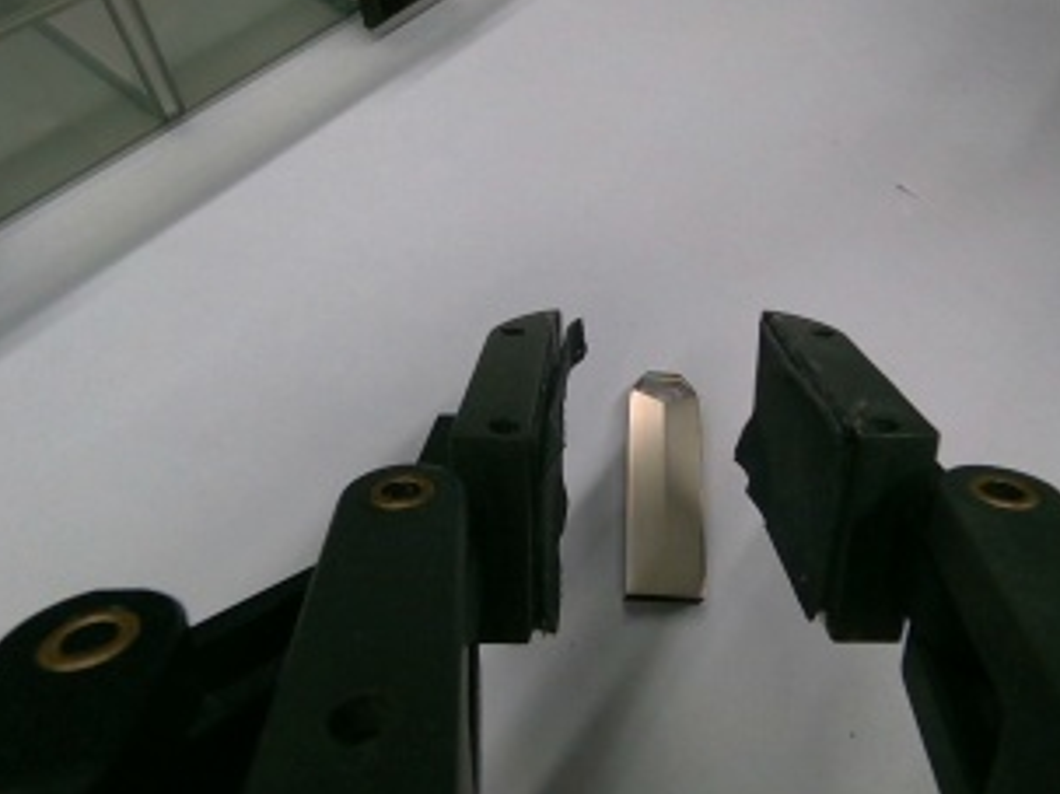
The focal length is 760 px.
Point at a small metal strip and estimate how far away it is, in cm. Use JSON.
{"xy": [659, 564], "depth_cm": 11.6}
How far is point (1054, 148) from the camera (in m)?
0.18
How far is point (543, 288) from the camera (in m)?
0.14
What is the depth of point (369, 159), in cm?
15.4
